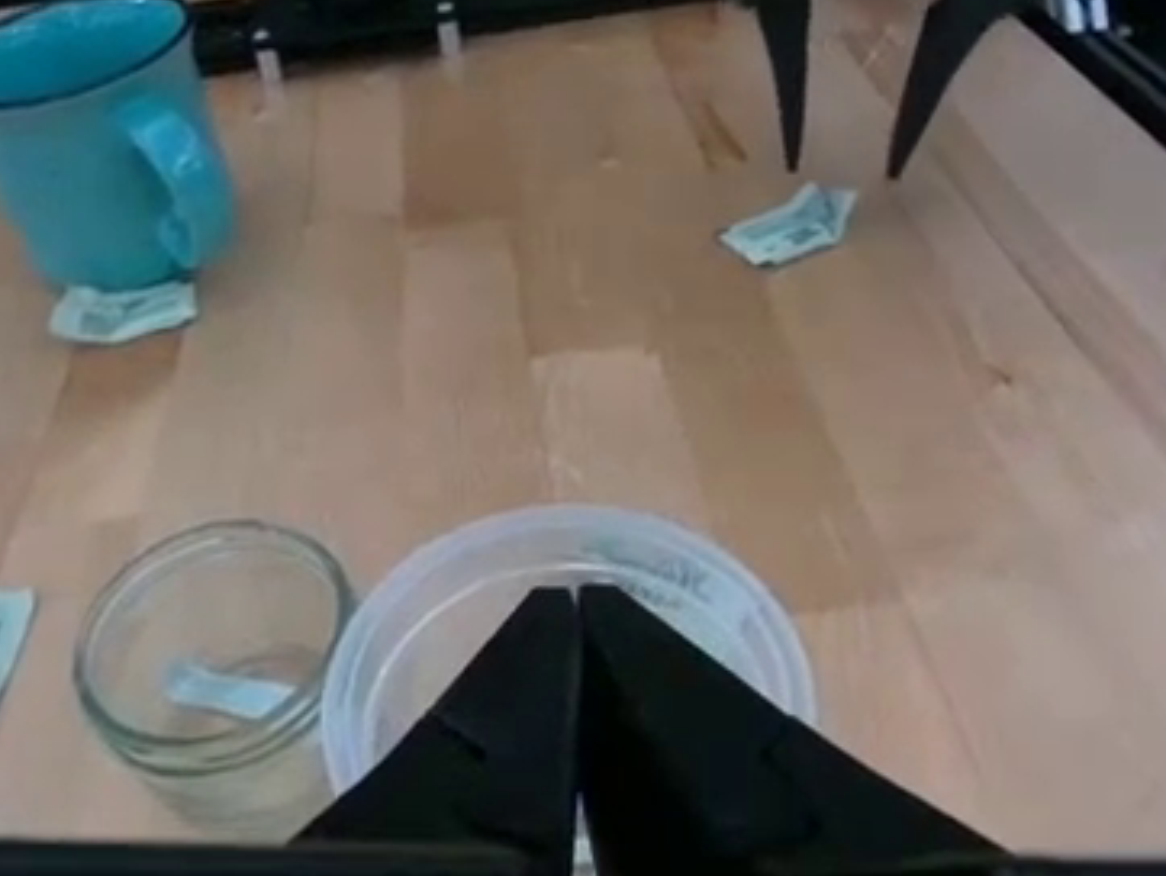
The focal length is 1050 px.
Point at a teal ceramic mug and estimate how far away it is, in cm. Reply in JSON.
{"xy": [95, 130], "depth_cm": 40.2}
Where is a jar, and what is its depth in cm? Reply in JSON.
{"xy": [181, 710], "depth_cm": 29.2}
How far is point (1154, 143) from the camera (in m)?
0.448
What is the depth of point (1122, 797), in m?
0.249
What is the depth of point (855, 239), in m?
0.423
